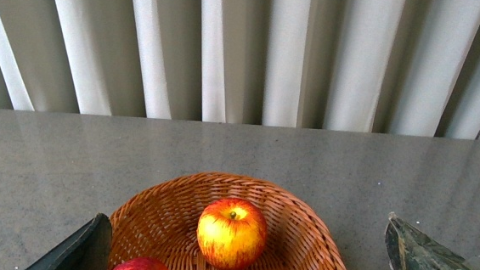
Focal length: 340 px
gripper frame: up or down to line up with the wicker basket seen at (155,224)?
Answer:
down
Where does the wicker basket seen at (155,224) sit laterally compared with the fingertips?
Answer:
left: 7.7 cm
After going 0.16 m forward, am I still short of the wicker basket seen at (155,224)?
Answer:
yes
